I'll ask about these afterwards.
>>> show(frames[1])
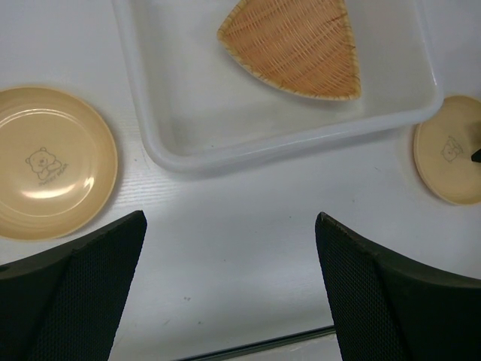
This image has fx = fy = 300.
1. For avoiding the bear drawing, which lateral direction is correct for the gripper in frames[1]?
Right.
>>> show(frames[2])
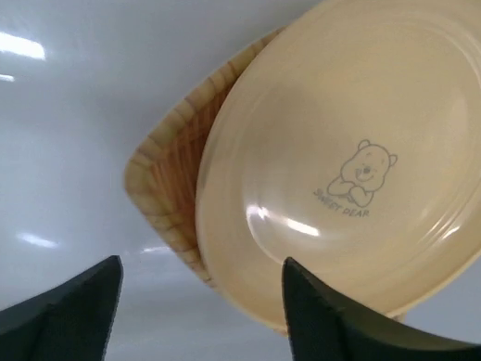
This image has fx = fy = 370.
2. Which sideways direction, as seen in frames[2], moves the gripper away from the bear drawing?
Left.
